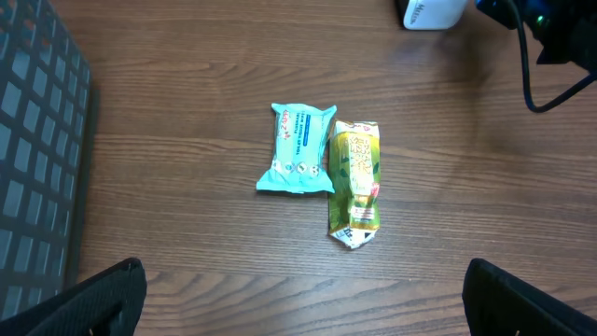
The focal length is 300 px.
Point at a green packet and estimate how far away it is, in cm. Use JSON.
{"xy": [355, 174], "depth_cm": 31.9}
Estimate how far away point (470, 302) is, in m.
0.083
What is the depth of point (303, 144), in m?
0.354
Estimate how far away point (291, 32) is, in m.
0.465
